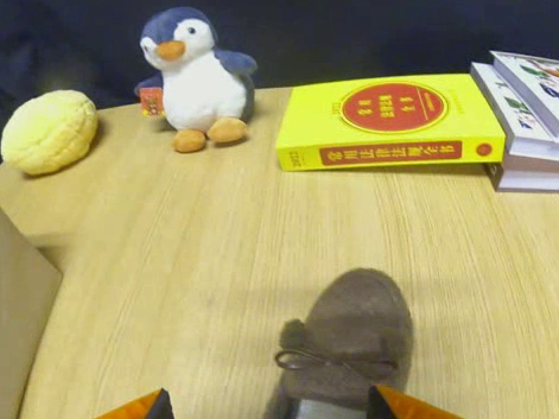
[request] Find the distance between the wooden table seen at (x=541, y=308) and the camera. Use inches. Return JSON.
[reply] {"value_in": 11.4}
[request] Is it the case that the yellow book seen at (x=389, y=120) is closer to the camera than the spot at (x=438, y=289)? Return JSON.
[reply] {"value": false}
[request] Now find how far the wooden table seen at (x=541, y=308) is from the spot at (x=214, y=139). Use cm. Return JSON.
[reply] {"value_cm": 45.5}
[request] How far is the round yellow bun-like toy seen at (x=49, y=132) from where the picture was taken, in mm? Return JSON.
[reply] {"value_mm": 505}
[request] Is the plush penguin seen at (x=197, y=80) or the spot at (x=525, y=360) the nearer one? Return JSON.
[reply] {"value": "spot at (x=525, y=360)"}
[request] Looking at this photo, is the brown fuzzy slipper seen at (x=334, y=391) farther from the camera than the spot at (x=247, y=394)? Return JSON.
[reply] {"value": false}
